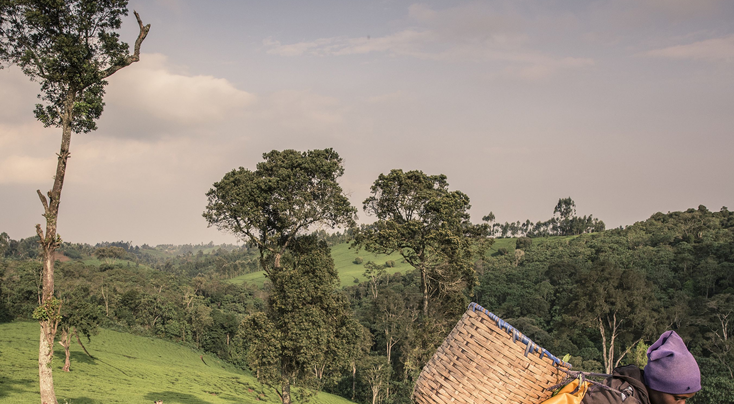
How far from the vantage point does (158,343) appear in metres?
60.7

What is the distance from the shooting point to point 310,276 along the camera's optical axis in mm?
19492

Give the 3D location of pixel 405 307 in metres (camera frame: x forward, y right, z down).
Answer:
(70.30, 5.62, 15.49)

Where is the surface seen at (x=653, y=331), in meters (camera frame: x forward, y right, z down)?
(42.01, 24.75, 11.29)

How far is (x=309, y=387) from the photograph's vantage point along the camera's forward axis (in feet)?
65.0

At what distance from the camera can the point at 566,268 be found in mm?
72769

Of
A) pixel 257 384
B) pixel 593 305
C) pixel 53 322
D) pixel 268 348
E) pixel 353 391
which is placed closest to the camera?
pixel 53 322

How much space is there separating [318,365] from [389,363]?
42.6 m

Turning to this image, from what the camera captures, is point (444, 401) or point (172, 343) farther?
point (172, 343)

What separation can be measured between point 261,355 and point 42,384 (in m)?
7.78

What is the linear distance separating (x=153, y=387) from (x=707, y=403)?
1742 inches

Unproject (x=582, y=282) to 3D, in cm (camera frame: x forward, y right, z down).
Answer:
(4368, 1929, 734)

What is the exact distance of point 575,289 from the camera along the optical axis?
4552 centimetres

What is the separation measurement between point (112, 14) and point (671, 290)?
69608 millimetres

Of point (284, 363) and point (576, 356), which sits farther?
point (576, 356)

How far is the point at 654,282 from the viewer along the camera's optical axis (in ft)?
216

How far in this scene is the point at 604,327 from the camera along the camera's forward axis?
44450 millimetres

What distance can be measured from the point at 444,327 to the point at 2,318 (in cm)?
6404

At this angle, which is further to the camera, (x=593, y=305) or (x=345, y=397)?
(x=345, y=397)

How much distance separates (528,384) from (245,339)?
728 inches

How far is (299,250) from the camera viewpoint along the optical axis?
66.0ft

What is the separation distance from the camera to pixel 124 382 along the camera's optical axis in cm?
3873

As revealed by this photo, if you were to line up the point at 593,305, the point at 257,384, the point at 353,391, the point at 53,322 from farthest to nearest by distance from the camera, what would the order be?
the point at 353,391 > the point at 257,384 > the point at 593,305 > the point at 53,322
